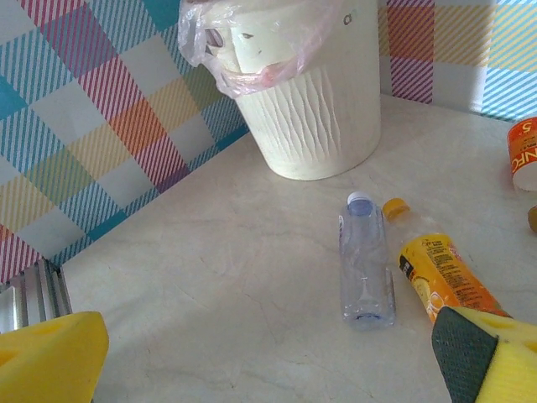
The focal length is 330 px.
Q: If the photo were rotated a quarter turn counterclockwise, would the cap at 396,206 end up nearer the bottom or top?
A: Top
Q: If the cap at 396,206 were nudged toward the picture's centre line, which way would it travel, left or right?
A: Left
